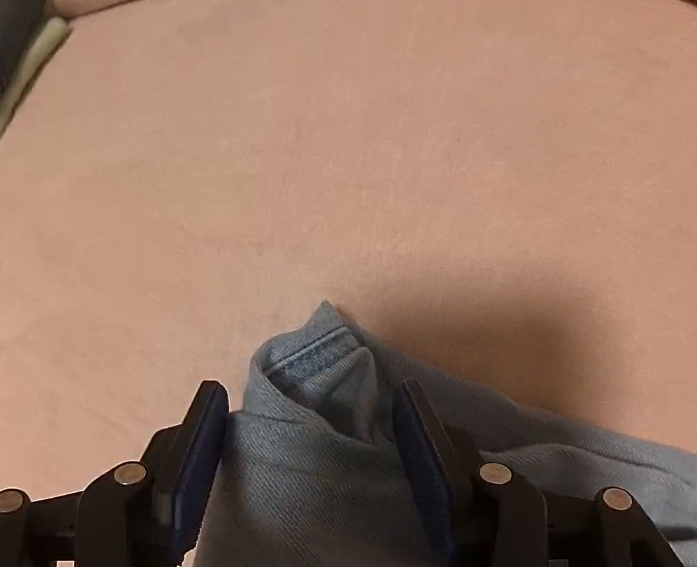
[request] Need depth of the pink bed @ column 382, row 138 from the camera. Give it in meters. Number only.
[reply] 0.181
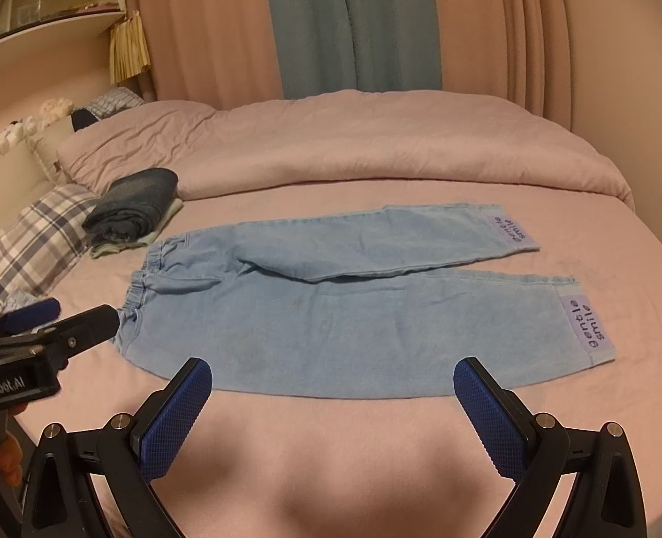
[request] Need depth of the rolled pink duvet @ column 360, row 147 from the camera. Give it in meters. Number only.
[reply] 0.581
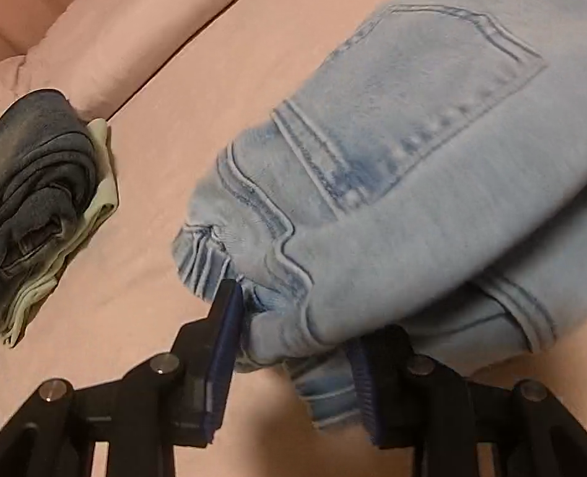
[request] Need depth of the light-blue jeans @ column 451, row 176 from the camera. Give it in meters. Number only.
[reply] 0.084
